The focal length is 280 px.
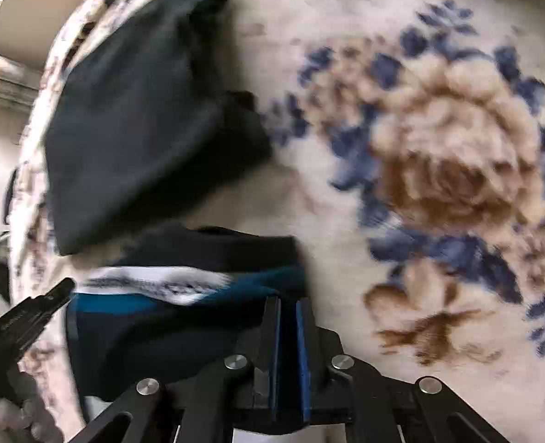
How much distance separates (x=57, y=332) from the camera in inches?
14.21

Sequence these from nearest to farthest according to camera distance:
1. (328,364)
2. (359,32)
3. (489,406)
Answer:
(328,364) → (489,406) → (359,32)

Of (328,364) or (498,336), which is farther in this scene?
(498,336)

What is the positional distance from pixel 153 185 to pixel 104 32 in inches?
19.45

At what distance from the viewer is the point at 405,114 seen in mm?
162

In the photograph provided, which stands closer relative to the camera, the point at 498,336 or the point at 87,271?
the point at 498,336

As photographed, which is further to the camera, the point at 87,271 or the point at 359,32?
the point at 87,271

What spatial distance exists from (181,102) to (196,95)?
15mm

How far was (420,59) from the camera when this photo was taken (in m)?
0.155

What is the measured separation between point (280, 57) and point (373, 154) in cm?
12.2

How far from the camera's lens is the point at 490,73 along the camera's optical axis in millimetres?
129

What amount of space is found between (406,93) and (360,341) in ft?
0.549

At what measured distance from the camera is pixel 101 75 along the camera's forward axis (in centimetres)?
28.2

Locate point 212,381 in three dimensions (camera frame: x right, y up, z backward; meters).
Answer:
(-0.017, -0.043, -0.066)

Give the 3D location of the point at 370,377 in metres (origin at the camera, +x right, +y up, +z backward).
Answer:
(0.027, -0.043, -0.066)

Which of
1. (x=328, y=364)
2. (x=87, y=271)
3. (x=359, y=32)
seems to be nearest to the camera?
(x=328, y=364)

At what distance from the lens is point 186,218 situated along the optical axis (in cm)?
24.3

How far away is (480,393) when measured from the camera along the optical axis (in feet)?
0.374

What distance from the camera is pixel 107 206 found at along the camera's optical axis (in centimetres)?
24.2

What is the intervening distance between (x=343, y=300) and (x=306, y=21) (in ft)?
0.758

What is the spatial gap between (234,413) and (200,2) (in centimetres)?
30.6

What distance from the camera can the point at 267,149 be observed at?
0.684 feet

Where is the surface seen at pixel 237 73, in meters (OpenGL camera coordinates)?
(-0.034, 0.137, -0.235)
